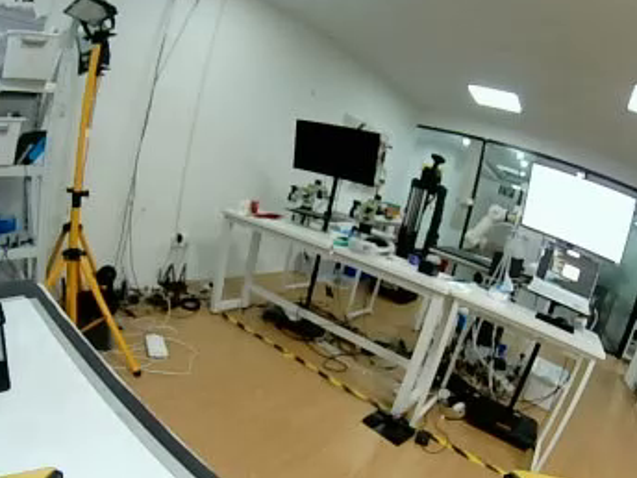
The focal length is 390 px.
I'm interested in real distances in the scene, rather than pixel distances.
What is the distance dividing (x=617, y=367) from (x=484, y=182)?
319.3 cm

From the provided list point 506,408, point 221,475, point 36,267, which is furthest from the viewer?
point 506,408

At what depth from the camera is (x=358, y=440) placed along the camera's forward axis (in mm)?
1623

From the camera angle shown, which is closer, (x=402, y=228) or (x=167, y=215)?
(x=167, y=215)

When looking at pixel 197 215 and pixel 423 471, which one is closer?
pixel 423 471

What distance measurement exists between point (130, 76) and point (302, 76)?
6.022 ft

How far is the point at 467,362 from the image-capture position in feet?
8.528

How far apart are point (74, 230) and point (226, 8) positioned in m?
2.239

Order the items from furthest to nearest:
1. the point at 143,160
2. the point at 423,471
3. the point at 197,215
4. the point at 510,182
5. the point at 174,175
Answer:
the point at 510,182 > the point at 197,215 > the point at 174,175 > the point at 143,160 > the point at 423,471

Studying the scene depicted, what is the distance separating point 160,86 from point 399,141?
3.802 meters

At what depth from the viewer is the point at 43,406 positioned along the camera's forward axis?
35.4 centimetres

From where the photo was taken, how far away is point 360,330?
10.022 ft

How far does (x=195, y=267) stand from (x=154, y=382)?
4.989ft

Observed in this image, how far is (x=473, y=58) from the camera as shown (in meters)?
3.445

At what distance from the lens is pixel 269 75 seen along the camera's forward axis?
10.945 feet

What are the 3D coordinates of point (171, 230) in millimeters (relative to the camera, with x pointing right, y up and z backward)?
(-1125, 89, -2867)

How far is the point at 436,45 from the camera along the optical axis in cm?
343.3

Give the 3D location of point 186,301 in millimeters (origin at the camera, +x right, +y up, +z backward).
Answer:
(-954, -432, -2678)

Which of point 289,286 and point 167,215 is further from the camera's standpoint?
point 289,286

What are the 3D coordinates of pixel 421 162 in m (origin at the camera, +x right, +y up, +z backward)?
(1.614, 1.243, -5.956)

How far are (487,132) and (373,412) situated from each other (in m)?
4.831

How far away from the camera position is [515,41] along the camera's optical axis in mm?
2770

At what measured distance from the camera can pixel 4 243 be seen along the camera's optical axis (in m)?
1.502
